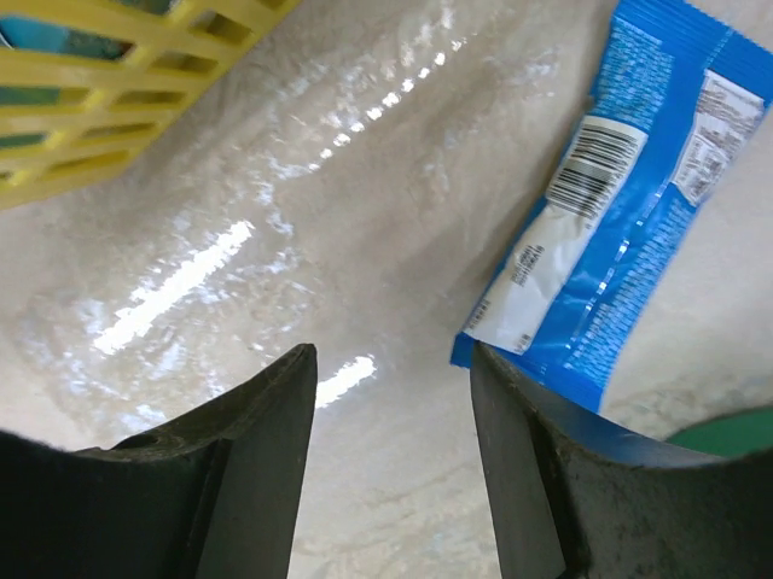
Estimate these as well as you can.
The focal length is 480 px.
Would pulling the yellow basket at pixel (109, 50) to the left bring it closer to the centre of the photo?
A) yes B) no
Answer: B)
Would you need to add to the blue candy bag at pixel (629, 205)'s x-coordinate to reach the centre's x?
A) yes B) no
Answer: B)
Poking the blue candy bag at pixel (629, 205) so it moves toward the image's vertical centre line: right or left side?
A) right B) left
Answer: A)
